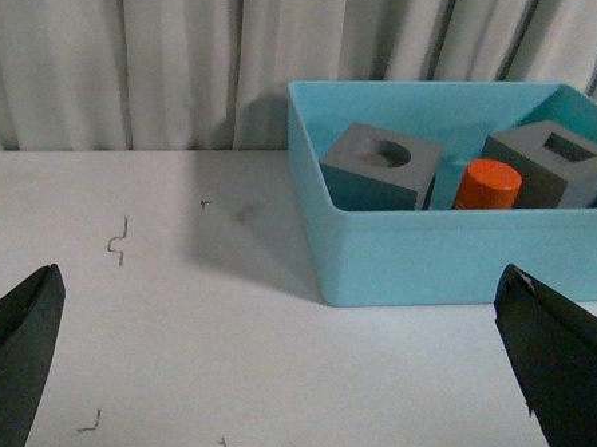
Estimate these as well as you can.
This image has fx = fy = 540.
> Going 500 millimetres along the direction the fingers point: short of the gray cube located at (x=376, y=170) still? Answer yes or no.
No
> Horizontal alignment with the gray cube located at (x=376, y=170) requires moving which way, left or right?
Right
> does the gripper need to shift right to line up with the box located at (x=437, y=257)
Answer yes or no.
Yes
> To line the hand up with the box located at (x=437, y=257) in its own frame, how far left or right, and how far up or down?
Right 157 millimetres / down 199 millimetres
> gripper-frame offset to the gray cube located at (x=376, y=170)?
Right 126 millimetres / down 168 millimetres / forward 314 millimetres
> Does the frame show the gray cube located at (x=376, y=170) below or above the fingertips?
Above
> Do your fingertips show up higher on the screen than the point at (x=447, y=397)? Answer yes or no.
Yes
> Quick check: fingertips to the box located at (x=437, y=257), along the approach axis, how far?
237 millimetres
